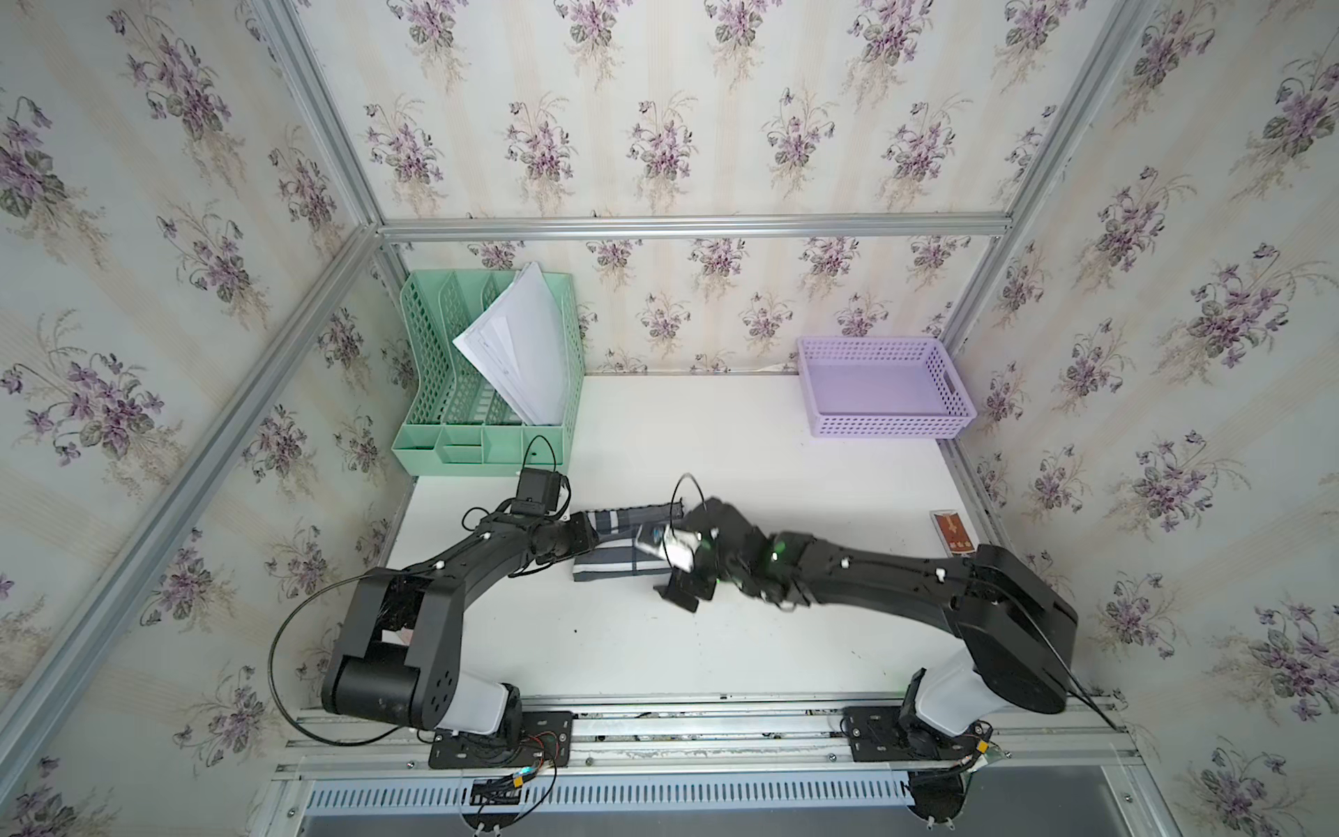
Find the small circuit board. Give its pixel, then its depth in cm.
(501, 790), 72.8 cm
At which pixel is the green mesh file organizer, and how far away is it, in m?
(460, 420), 1.101 m
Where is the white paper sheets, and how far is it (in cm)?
(515, 340), 97.0 cm
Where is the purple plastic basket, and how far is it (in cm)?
(853, 386), 123.5 cm
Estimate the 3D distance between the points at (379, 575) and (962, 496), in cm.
102.1
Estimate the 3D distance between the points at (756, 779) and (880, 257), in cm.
96.5
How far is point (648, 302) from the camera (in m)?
1.134
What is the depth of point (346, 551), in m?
0.843
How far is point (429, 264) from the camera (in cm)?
104.7
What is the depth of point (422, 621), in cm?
44.7
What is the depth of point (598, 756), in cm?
73.7
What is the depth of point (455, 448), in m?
1.035
